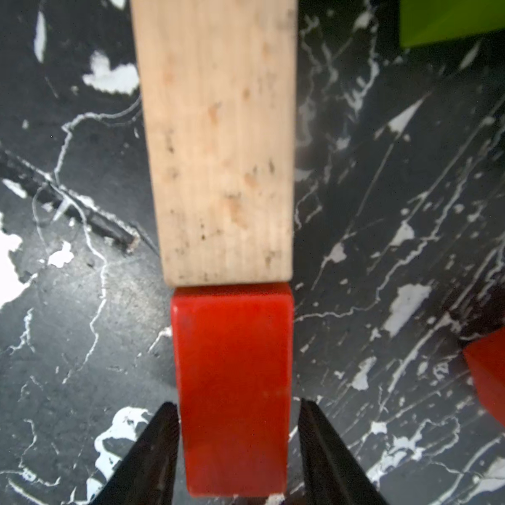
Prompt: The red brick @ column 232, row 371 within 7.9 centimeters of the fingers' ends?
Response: yep

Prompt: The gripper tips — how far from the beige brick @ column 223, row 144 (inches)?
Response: 3.2

